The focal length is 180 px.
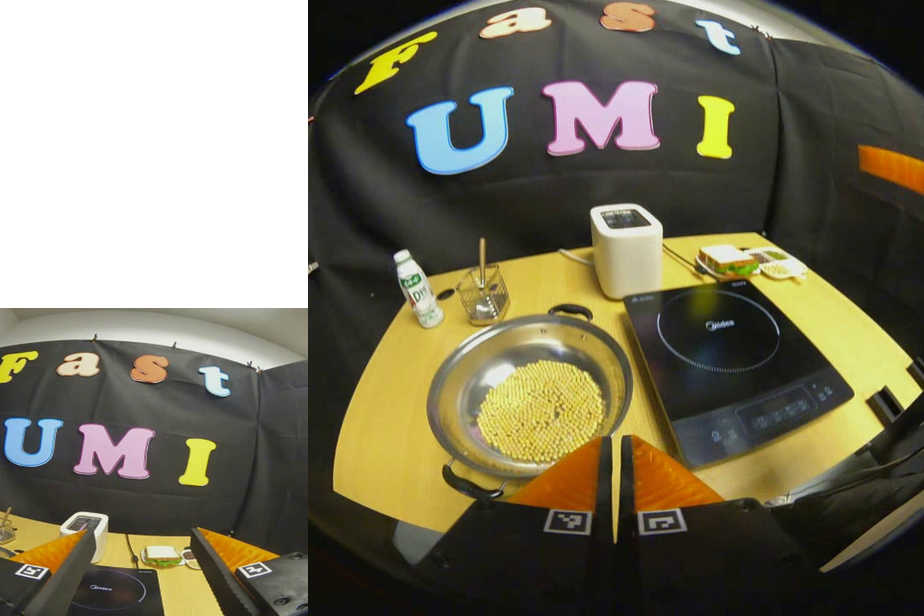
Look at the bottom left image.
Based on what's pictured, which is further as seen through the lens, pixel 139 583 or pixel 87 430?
pixel 87 430

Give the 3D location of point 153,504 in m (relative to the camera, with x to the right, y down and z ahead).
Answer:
(-0.001, 0.217, 0.813)

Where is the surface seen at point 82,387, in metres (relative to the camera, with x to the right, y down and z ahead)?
(-0.329, -0.407, 0.746)

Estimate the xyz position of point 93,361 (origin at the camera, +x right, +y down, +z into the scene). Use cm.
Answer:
(-29.2, -58.5, 74.4)

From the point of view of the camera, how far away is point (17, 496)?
72.1cm

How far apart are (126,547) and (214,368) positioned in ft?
3.49

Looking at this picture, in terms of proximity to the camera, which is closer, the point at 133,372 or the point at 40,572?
the point at 40,572

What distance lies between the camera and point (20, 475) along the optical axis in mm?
720

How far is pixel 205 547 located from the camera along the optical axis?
10.4 cm

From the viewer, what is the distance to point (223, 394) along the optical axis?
83.9 centimetres

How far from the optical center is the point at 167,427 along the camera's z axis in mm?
807

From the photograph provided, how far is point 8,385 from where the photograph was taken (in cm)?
67.0

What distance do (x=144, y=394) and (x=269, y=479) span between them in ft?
2.52

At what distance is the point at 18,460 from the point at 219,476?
39.56 inches

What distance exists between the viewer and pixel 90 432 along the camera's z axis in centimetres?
76.0

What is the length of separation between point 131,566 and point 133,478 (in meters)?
0.43

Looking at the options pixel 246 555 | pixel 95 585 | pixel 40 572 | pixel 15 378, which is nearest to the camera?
pixel 40 572

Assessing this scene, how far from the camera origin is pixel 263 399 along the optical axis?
0.83 metres

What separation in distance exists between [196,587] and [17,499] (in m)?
0.92

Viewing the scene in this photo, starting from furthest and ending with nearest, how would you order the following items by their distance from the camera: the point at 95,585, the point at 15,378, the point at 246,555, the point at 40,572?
the point at 15,378 → the point at 95,585 → the point at 246,555 → the point at 40,572

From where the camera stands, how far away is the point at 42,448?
2.410ft

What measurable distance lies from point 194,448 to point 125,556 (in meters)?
0.60

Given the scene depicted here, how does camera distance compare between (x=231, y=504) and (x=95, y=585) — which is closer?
(x=95, y=585)
